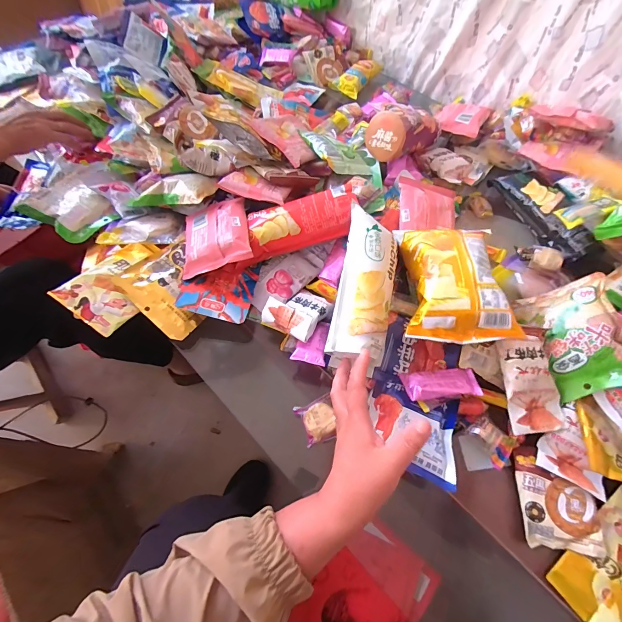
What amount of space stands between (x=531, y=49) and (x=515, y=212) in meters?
0.301

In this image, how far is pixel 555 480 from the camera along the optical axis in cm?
39.5

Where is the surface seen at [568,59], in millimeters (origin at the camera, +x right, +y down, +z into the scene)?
(451, -441, 572)

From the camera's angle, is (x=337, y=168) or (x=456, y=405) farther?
(x=337, y=168)

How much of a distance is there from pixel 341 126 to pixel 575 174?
1.409 ft

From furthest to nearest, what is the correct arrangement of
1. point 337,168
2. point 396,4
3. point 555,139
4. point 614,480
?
point 396,4 → point 555,139 → point 337,168 → point 614,480

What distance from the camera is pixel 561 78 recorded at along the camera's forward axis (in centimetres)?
59.4

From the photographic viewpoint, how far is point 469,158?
651mm

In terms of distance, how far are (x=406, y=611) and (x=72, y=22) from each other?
138.6cm

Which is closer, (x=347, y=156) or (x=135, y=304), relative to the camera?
(x=135, y=304)

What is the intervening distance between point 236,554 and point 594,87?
0.874 m

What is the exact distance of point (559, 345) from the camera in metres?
0.438

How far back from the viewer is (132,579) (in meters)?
0.289

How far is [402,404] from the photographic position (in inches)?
16.42

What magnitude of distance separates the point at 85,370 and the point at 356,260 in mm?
981

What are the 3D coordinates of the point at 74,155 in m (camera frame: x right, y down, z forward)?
(-0.453, -0.297, 0.625)

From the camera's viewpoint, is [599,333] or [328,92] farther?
[328,92]

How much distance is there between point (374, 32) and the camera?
0.779 m

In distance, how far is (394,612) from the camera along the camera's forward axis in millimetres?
591

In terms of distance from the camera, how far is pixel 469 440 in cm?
42.9

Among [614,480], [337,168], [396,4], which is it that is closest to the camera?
[614,480]

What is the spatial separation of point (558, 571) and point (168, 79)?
93.5 cm

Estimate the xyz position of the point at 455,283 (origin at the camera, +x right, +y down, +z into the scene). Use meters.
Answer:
(0.175, -0.034, 0.397)
